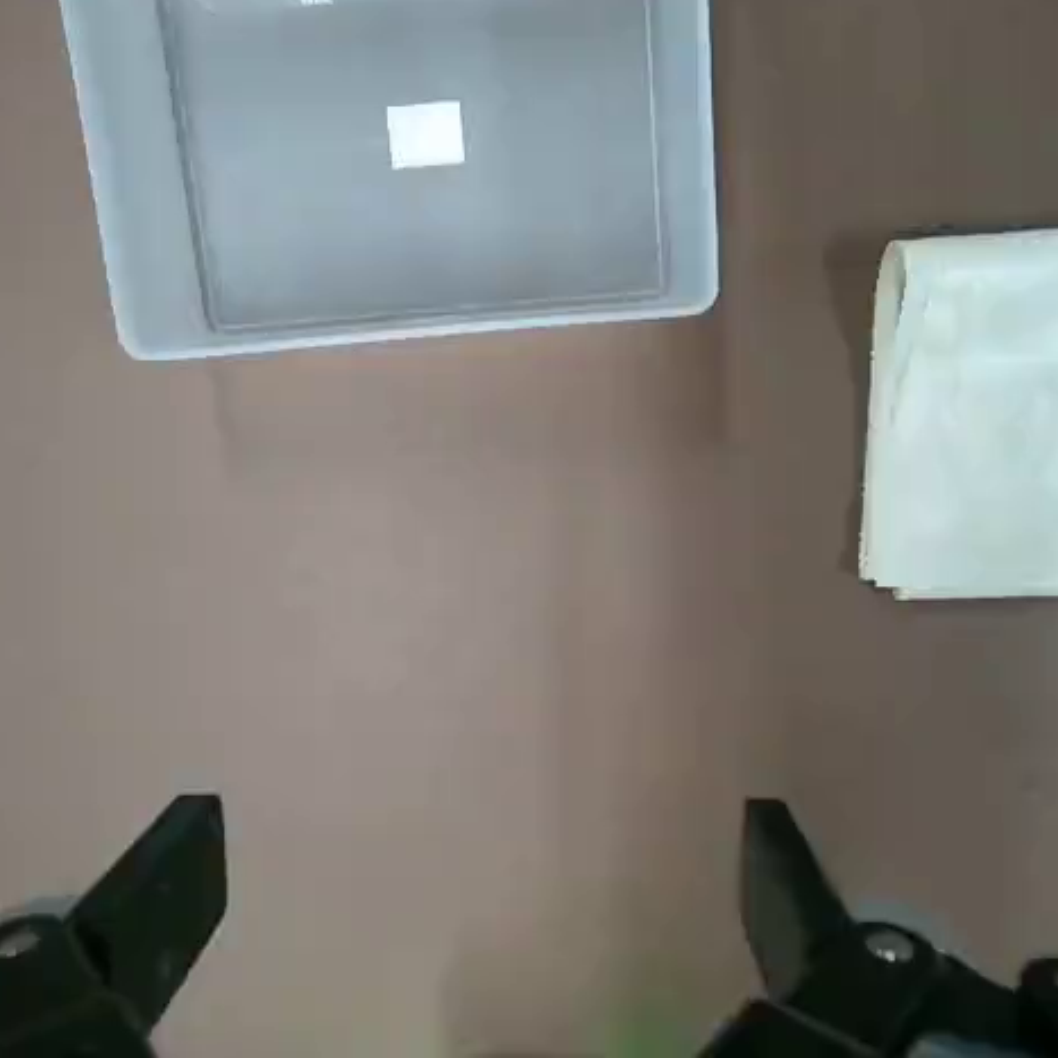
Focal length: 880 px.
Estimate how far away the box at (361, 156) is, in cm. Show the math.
Actual size ≈ 33.0 cm
Opposite edges: (88, 166), (713, 145)
Apparent size = √((713 − 88)² + (166 − 145)²) = 625 px
Depth = focal length × actual size ÷ apparent size = 880 × 33.0 ÷ 625 = 46.5 cm
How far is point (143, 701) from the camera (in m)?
0.62
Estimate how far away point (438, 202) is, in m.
0.56
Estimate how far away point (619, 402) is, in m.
0.58
